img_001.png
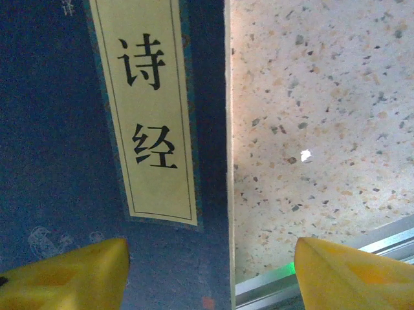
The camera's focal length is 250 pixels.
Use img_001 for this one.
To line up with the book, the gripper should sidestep left.
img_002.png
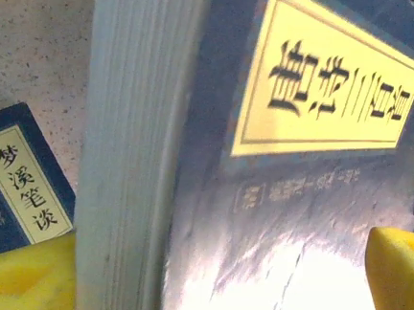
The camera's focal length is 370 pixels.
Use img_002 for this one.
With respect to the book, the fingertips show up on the right side of the frame.
